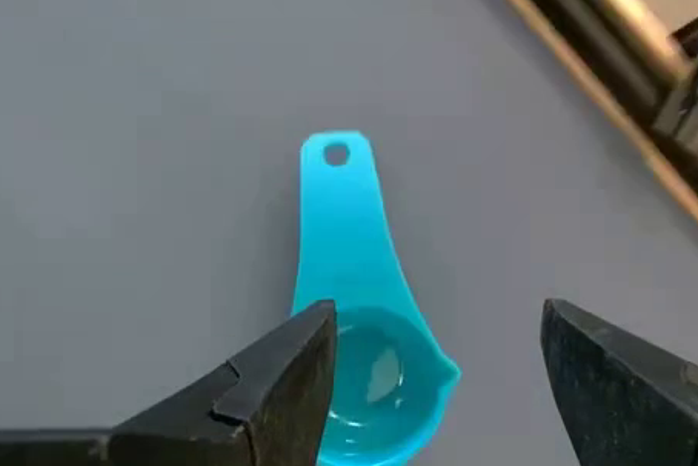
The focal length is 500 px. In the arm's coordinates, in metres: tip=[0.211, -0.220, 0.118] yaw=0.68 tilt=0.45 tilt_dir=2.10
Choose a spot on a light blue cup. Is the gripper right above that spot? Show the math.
Light blue cup: pixel (362, 351)
Going straight down, the gripper lands at: (414, 313)
Gap right in the picture ≈ -0.020 m
Gap up in the picture ≈ -0.016 m
Picture right, in the arm's axes = (cos(yaw), sin(yaw)) = (cos(0.68), sin(0.68)) = (0.778, 0.629)
Picture up, in the arm's axes = (-sin(yaw), cos(yaw)) = (-0.629, 0.778)
Move = gap right × picture right + gap up × picture up = -0.020 × (0.778, 0.629) + (-0.016) × (-0.629, 0.778) = (-0.005, -0.025) m
Goal = tip + move = (0.211, -0.220) + (-0.005, -0.025) = (0.206, -0.245) m
Distance to move = √((-0.005)² + (-0.025)²) = 0.025 m
Lined up (within 0.02 m)? 0.025 ≥ 0.02, so no
